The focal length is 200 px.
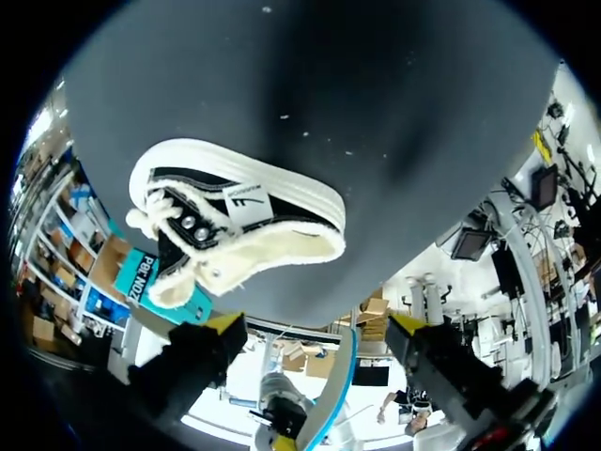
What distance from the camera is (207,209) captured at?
14.0cm

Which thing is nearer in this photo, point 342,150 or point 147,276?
point 342,150

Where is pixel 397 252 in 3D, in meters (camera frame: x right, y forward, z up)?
(0.118, 0.257, -0.016)

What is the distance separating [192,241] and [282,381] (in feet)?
1.483

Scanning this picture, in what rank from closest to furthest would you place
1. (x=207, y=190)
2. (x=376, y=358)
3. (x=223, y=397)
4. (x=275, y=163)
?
1. (x=207, y=190)
2. (x=275, y=163)
3. (x=223, y=397)
4. (x=376, y=358)

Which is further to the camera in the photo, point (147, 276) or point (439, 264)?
point (439, 264)

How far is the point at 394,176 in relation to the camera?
16.4cm

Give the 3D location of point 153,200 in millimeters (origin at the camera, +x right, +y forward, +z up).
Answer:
(-148, 136, 37)

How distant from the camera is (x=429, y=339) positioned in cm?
6.3

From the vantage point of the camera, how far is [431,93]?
0.311 ft

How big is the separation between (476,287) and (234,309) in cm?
279.4

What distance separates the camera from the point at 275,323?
1381 mm

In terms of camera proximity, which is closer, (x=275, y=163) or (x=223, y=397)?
(x=275, y=163)

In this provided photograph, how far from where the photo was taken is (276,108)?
0.129m

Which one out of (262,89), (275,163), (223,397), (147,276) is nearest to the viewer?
(262,89)

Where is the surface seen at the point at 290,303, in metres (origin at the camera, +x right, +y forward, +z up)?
(-0.060, 0.507, -0.167)

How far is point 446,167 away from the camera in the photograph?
0.468 feet

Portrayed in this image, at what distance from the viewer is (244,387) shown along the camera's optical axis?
2.313 metres

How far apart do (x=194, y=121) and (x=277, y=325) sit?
57.20 inches

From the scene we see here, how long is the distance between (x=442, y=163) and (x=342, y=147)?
94 millimetres

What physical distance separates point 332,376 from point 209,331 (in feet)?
0.576

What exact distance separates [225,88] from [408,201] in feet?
0.664

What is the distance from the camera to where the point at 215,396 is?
7.404 ft
